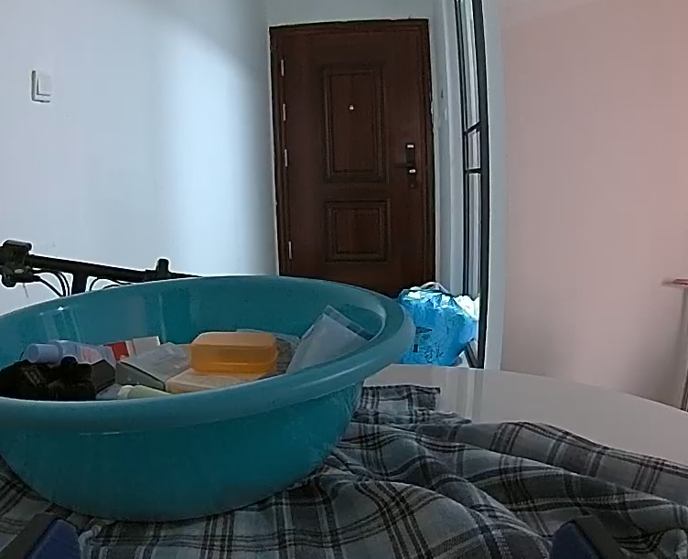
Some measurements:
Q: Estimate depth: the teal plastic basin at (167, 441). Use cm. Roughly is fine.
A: 25 centimeters
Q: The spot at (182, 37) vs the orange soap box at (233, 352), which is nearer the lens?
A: The orange soap box at (233, 352)
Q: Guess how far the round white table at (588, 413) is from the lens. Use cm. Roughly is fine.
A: 45 centimeters
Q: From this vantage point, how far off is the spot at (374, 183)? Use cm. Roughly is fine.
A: 419 centimeters
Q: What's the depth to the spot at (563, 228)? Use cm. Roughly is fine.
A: 151 centimeters
